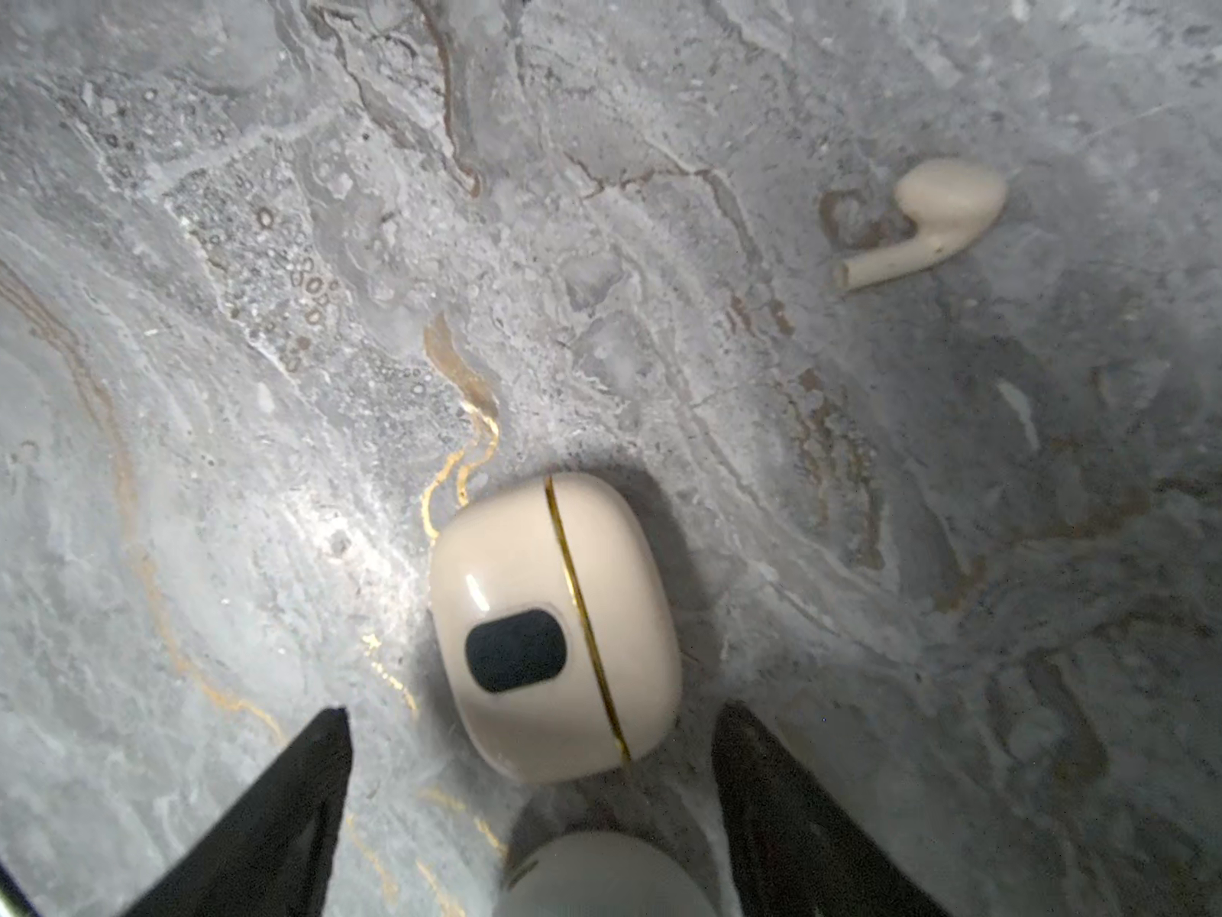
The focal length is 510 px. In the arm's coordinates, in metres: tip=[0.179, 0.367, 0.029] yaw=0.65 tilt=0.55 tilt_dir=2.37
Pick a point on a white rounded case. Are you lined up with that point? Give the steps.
White rounded case: pixel (602, 874)
Going straight down, the gripper lands at: (539, 740)
Error right in the picture ≈ 0.012 m
Error up in the picture ≈ -0.025 m
Picture right, in the arm's axes = (cos(yaw), sin(yaw)) = (cos(0.65), sin(0.65)) = (0.796, 0.605)
Picture up, in the arm's axes = (-sin(yaw), cos(yaw)) = (-0.605, 0.796)
Move = error right * picture right + error up * picture up = 0.012 * (0.796, 0.605) + (-0.025) * (-0.605, 0.796) = (0.025, -0.013) m
Goal = tip + move = (0.179, 0.367) + (0.025, -0.013) = (0.204, 0.354) m
Distance to move = sqrt(0.025^2 + (-0.013)^2) = 0.028 m
Lined up (within 0.02 m)? 0.028 >= 0.02, so no
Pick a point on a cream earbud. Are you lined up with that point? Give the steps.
Cream earbud: pixel (935, 221)
Going straight down, the gripper lands at: (539, 740)
Error right in the picture ≈ 0.080 m
Error up in the picture ≈ 0.094 m
Picture right, in the arm's axes = (cos(yaw), sin(yaw)) = (cos(0.65), sin(0.65)) = (0.796, 0.605)
Picture up, in the arm's axes = (-sin(yaw), cos(yaw)) = (-0.605, 0.796)
Move = error right * picture right + error up * picture up = 0.080 * (0.796, 0.605) + 0.094 * (-0.605, 0.796) = (0.007, 0.123) m
Goal = tip + move = (0.179, 0.367) + (0.007, 0.123) = (0.186, 0.490) m
Distance to move = sqrt(0.007^2 + 0.123^2) = 0.123 m
Lined up (within 0.02 m)? 0.123 >= 0.02, so no
